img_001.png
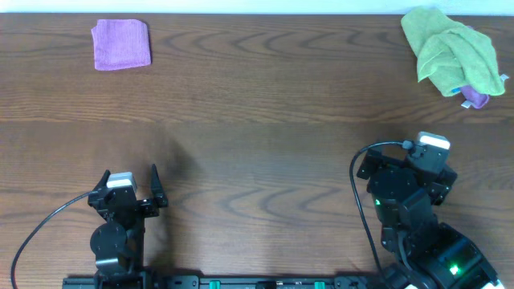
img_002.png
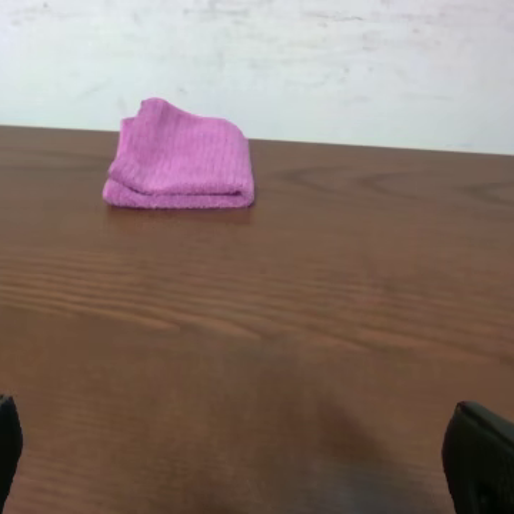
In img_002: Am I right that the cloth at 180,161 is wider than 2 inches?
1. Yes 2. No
1
